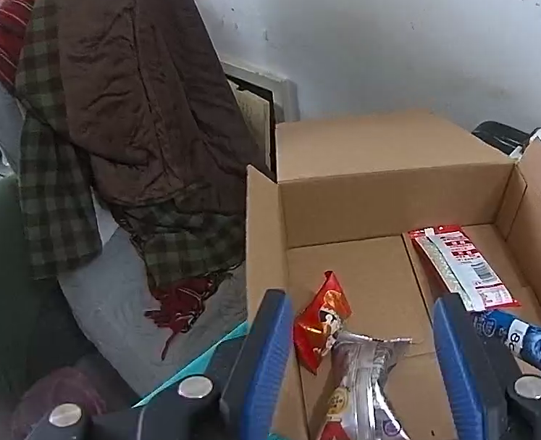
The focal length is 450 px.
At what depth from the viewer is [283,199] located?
39.3cm

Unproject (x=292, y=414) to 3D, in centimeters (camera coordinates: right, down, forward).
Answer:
(0.8, 10.9, 23.3)

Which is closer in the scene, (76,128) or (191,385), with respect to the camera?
(191,385)

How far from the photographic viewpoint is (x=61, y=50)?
1.969 ft

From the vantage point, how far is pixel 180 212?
0.815 metres

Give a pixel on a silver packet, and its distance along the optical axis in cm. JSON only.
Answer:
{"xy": [360, 395], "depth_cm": 27.7}

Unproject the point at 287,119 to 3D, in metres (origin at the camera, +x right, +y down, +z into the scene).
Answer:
(0.035, -0.219, 0.953)

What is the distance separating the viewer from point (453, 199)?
0.405 meters

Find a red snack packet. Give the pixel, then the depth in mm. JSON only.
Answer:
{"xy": [322, 324], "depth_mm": 325}

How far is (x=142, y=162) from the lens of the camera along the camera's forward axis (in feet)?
2.474

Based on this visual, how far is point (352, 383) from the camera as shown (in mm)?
287

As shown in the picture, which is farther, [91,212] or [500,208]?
[91,212]

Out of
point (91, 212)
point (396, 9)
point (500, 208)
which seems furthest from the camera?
point (91, 212)

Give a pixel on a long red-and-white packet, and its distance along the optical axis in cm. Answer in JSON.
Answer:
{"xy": [461, 270], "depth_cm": 36.6}

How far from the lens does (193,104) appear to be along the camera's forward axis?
830mm

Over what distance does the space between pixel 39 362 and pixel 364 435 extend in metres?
0.978

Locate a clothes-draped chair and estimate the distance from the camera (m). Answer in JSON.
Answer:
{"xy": [128, 103], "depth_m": 0.704}

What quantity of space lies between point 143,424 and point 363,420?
23.1 centimetres

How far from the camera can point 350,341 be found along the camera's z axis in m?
0.339

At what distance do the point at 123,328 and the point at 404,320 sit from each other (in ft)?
1.693

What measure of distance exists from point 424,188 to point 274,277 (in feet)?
0.593

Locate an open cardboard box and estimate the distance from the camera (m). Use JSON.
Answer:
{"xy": [397, 161], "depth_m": 0.392}
